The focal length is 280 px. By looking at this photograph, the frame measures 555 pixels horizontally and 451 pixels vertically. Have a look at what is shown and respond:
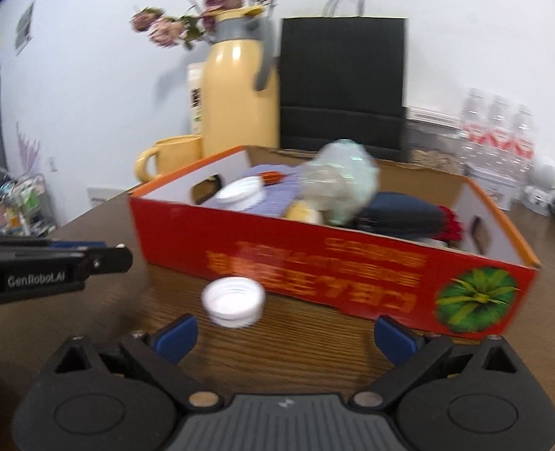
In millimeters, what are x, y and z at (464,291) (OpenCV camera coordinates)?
(117, 39, 144)

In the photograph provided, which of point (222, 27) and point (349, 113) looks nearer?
point (222, 27)

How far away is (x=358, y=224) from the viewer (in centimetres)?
20.7

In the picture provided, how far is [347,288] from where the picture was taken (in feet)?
0.581

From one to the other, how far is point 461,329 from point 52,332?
317 mm

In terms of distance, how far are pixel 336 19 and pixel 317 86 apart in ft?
0.494

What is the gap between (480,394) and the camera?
44mm

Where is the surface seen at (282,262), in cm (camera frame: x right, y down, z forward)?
(0.3, 2.5, 18.7)

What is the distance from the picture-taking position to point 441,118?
38.5 centimetres

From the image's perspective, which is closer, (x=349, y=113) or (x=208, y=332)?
(x=208, y=332)

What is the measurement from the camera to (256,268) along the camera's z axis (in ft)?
0.650

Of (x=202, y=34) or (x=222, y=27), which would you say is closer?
(x=222, y=27)

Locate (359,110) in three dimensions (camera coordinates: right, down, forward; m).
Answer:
(0.149, -0.218, 0.477)

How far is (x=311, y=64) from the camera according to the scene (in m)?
0.479

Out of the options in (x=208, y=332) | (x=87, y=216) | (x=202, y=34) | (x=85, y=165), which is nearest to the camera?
(x=208, y=332)

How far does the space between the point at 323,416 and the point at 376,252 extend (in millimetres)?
123

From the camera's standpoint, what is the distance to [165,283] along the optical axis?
226mm

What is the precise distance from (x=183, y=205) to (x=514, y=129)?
0.641 m

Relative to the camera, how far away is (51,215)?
133.1cm

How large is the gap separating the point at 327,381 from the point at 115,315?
0.166 meters

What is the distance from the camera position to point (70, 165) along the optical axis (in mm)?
1069

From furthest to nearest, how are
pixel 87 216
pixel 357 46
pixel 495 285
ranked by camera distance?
pixel 357 46 → pixel 87 216 → pixel 495 285

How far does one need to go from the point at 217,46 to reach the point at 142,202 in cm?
33.7
